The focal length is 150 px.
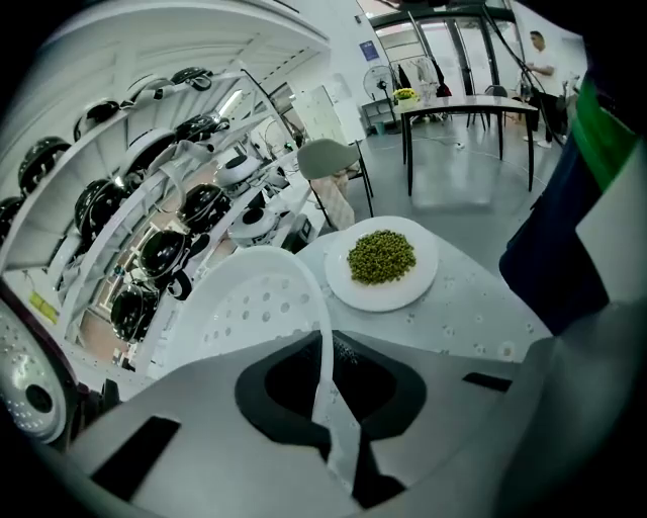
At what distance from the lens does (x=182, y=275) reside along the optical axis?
0.573m

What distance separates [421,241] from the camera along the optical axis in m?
0.195

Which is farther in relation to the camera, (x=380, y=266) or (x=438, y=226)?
(x=438, y=226)

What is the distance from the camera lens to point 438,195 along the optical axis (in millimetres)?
1205

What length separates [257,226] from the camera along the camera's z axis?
1.115 meters

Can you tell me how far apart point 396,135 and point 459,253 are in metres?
3.785

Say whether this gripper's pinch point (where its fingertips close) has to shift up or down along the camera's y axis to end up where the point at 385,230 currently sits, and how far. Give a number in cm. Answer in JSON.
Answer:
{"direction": "up", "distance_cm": 9.8}

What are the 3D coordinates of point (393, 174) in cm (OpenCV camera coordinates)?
(88.4, -106.2, 170.6)

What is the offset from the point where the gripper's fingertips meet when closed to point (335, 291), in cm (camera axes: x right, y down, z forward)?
(0.7, -0.7, 9.3)

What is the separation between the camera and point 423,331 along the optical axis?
0.455 ft

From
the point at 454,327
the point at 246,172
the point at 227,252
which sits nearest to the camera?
the point at 454,327

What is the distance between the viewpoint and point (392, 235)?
0.717 feet

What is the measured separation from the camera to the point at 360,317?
18.0 cm

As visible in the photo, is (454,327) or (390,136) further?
(390,136)

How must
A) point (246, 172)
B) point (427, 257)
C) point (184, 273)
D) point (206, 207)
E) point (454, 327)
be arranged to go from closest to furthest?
point (454, 327), point (427, 257), point (184, 273), point (206, 207), point (246, 172)

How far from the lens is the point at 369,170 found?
79.47 inches

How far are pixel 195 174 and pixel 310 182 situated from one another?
3.395 feet

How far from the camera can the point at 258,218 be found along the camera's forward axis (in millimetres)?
1127

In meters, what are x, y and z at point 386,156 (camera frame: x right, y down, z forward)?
(1.007, -1.639, 2.098)

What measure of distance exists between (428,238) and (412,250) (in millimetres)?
32

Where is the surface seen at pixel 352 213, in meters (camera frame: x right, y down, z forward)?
(0.244, -0.381, 1.282)

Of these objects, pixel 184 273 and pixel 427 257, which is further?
pixel 184 273

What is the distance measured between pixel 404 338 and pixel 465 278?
104 millimetres

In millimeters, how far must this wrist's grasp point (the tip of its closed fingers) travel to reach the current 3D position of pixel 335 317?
87

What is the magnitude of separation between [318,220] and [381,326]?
6.136 ft

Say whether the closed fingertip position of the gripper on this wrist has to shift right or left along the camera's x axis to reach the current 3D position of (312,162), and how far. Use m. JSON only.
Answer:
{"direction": "left", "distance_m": 0.087}

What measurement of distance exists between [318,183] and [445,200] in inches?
45.71
